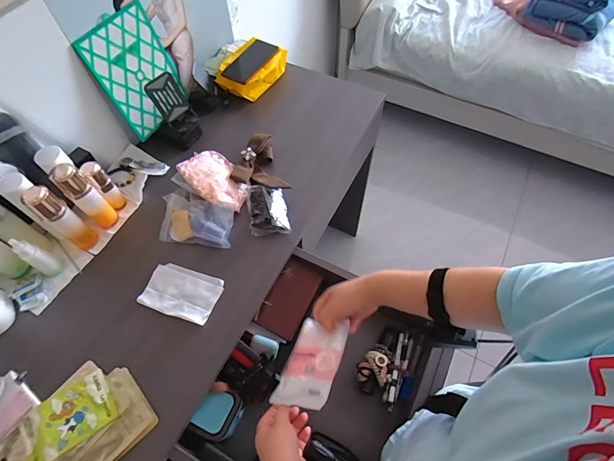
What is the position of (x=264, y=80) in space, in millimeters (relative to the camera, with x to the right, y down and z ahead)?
(-109, -388, 913)

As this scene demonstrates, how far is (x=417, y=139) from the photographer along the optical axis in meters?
1.797

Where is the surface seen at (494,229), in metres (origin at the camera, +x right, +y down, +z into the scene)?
(0.986, -0.007, 1.853)

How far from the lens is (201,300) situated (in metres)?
0.652

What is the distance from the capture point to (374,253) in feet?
5.335

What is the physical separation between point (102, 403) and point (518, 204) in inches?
74.93

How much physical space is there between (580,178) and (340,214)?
1.152 metres

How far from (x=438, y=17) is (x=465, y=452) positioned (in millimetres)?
1779

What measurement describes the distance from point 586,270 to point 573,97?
1477 mm

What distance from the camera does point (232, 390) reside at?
2.039 ft

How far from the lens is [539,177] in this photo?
1698 mm

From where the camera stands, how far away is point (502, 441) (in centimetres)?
28.9

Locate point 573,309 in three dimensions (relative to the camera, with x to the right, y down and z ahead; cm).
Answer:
(23.5, 7.0, 31.1)

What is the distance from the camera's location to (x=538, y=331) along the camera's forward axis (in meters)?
0.349

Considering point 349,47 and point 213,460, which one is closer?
point 213,460

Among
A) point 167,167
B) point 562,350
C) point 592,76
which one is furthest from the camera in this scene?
point 592,76

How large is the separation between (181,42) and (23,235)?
55.0 cm

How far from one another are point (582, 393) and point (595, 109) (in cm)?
163.0

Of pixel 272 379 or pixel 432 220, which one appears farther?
pixel 432 220

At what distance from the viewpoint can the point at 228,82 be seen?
88.3 centimetres

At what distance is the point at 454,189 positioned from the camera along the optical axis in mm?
1848

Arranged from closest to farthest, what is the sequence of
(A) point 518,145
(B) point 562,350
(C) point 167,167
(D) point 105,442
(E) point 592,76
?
(B) point 562,350, (D) point 105,442, (C) point 167,167, (E) point 592,76, (A) point 518,145

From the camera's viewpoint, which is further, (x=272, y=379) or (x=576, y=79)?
(x=576, y=79)
